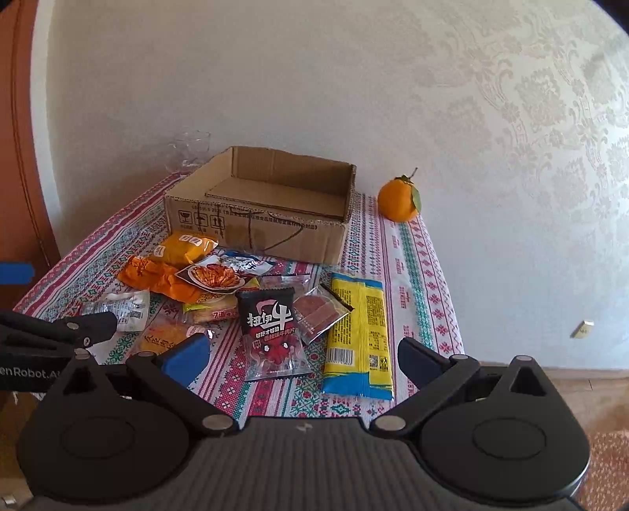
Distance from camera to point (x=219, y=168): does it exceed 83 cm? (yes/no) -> no
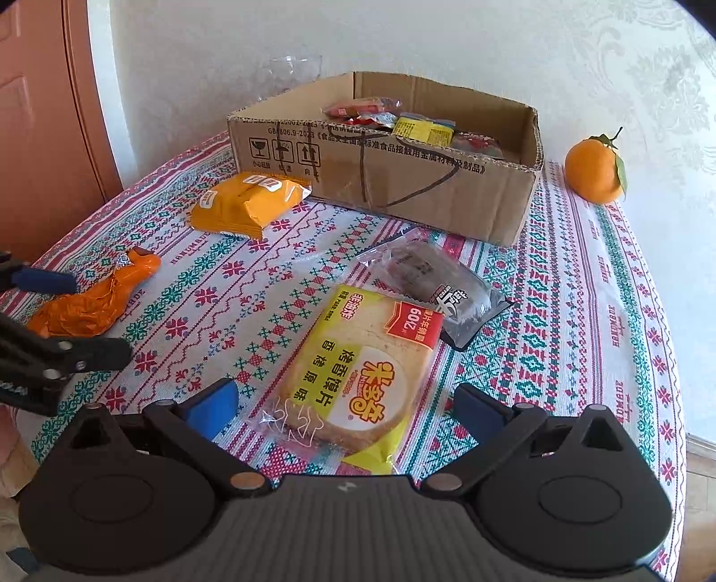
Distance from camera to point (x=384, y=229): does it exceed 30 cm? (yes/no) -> no
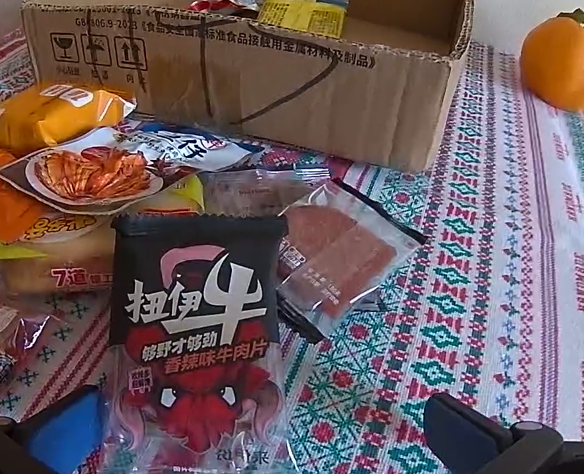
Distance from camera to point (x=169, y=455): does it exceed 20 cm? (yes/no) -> no
